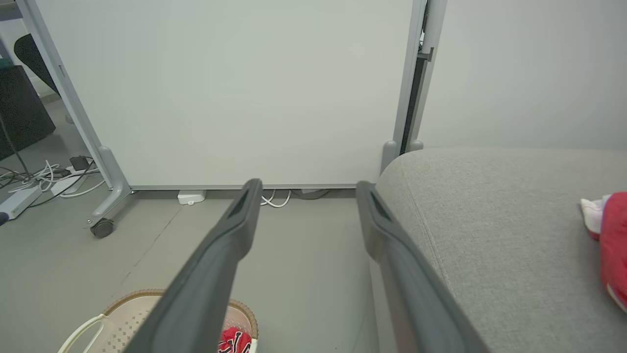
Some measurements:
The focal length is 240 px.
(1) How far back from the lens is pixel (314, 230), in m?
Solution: 0.763
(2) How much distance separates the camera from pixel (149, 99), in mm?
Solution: 697
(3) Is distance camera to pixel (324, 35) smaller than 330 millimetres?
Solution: nope
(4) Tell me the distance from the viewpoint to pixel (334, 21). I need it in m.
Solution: 0.576
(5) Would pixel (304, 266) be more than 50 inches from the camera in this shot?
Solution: nope
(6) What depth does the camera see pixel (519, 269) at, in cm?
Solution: 22.4
